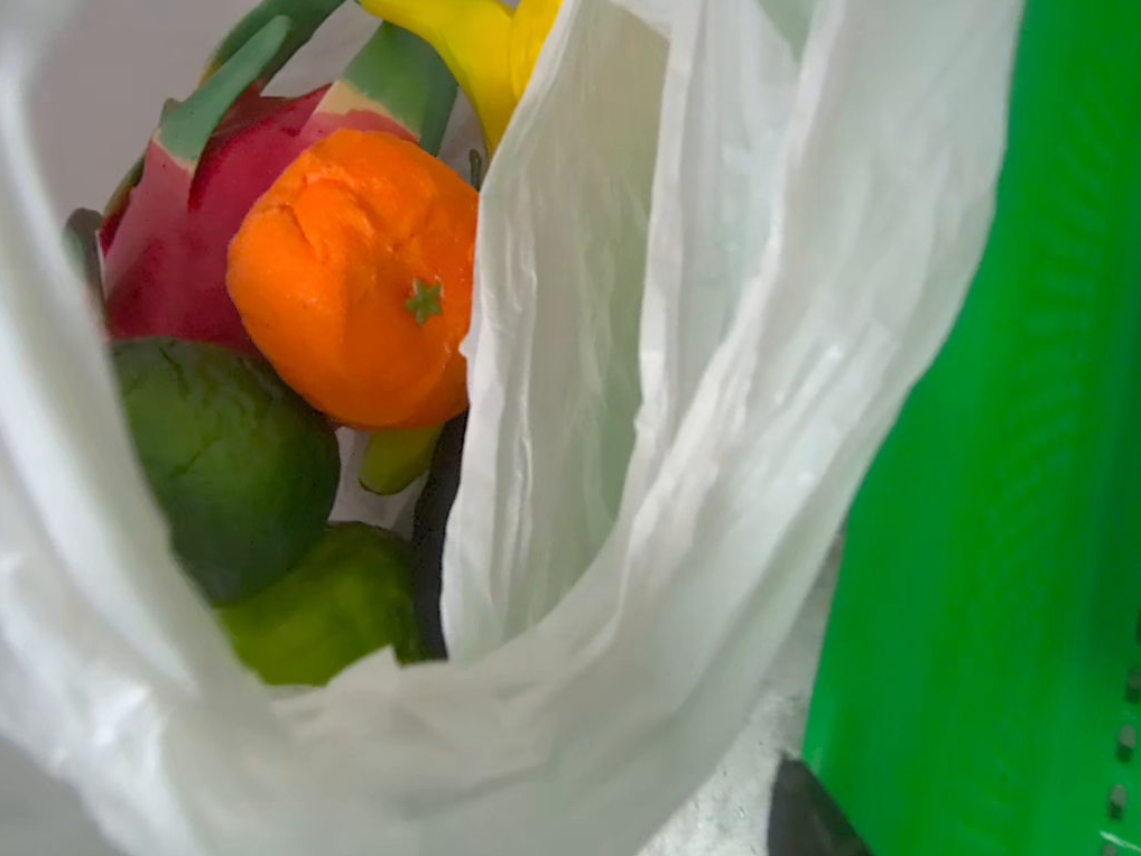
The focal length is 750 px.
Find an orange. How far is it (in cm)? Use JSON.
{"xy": [348, 260], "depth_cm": 17.7}
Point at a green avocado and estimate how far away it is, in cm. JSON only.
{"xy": [235, 447], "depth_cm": 17.1}
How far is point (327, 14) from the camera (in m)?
0.245
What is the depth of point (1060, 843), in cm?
16.3
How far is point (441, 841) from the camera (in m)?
0.081
